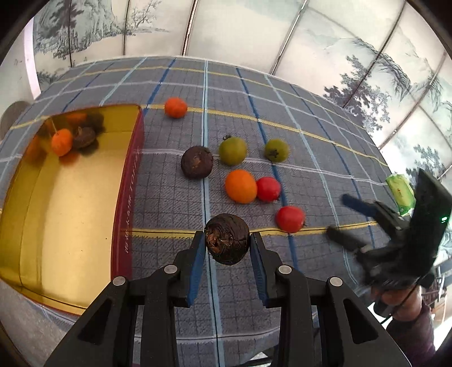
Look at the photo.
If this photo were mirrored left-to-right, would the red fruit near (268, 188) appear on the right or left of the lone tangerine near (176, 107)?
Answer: left
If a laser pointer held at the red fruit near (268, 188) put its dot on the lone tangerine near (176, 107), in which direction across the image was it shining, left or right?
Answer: left
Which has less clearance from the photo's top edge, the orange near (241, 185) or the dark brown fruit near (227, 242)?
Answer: the orange
